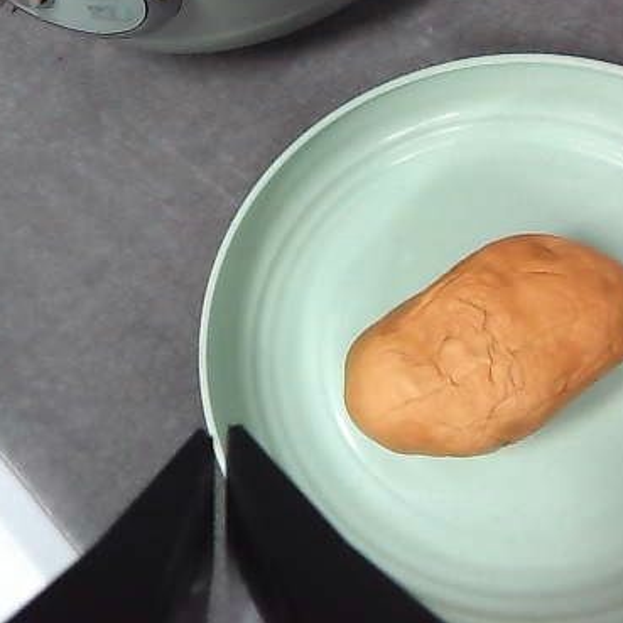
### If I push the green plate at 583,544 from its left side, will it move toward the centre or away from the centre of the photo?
away from the centre

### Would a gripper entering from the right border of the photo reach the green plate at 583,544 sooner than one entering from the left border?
yes

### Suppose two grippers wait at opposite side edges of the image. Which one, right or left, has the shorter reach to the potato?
right

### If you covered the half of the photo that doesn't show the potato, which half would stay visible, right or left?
right

